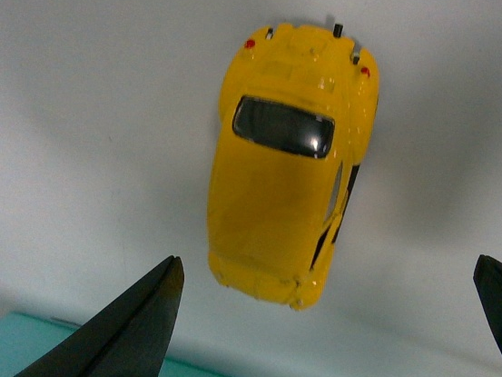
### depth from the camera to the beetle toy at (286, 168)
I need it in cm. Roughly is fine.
About 9 centimetres

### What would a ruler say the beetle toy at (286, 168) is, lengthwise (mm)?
About 86 millimetres

